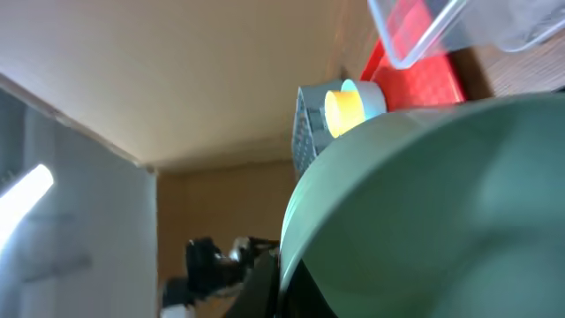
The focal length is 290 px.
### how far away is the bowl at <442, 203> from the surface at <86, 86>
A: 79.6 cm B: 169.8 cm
A

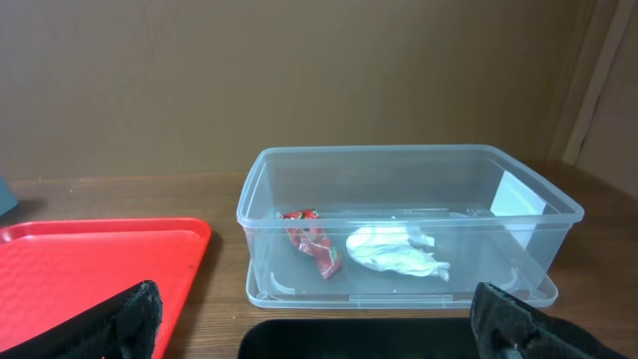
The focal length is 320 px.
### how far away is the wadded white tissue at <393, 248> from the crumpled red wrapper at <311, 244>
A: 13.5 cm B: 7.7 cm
B

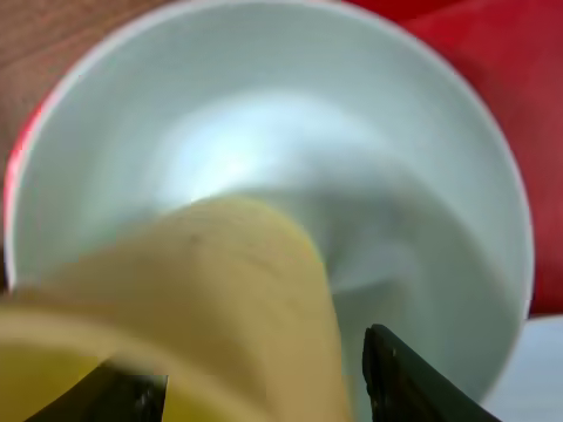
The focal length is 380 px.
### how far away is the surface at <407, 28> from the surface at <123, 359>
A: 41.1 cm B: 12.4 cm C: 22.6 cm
B

